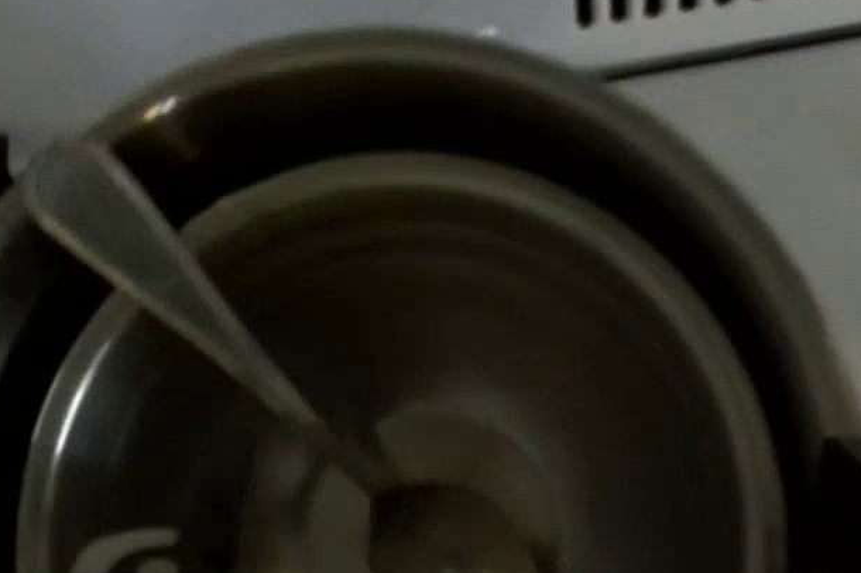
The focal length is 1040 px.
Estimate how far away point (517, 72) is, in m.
0.220
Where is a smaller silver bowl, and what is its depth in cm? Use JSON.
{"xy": [472, 316], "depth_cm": 27.3}
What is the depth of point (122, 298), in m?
0.264
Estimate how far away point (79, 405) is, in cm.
26.6
